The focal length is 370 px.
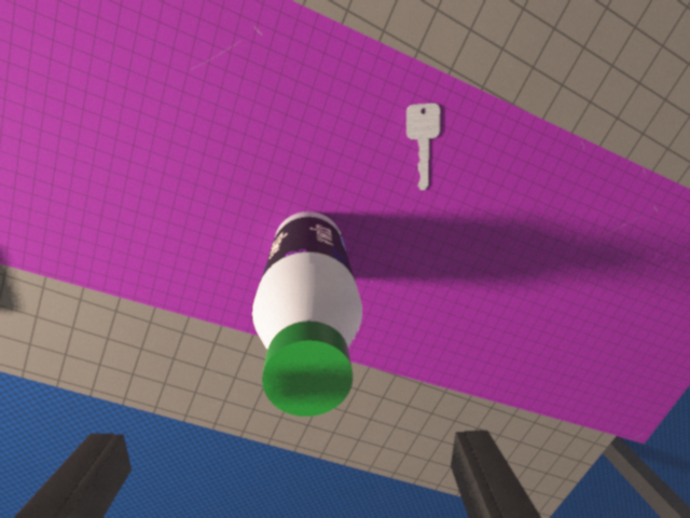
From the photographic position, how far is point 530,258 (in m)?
0.284

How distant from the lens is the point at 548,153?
10.18 inches

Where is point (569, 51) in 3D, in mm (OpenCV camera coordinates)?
(145, -134, 238)

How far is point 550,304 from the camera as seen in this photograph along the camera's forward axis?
0.983 feet

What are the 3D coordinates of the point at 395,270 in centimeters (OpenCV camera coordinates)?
(3.8, 0.9, 27.7)

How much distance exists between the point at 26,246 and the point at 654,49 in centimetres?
43.6

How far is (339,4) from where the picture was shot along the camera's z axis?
0.218m

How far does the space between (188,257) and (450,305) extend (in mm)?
200

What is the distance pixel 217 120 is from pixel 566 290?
0.949ft

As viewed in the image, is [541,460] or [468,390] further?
[541,460]

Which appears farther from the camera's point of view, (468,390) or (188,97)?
(468,390)

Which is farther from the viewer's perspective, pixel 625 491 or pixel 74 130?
pixel 625 491

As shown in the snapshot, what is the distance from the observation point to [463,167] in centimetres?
25.6

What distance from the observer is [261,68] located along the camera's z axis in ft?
0.738

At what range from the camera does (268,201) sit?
252 millimetres

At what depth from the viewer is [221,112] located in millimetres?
231

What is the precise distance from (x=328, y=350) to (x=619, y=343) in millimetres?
317
